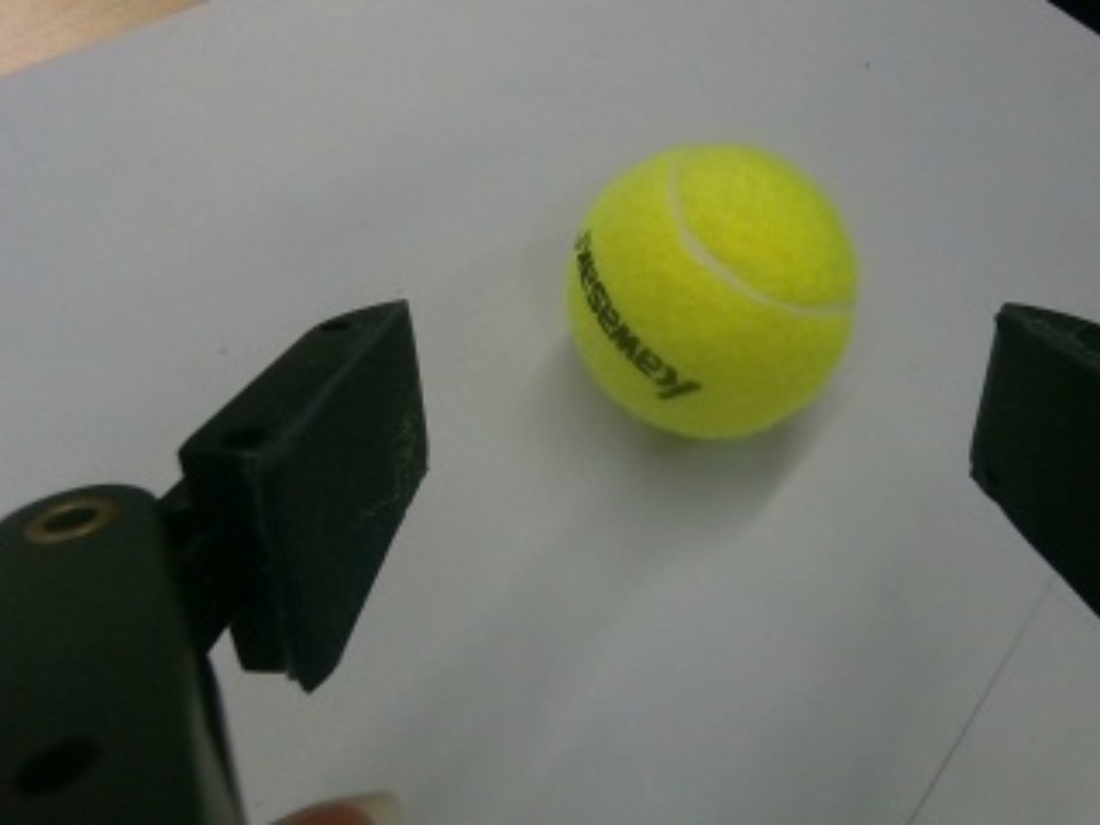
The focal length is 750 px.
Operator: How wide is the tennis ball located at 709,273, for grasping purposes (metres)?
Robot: About 0.061 m
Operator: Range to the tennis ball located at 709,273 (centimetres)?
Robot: About 14.5 cm
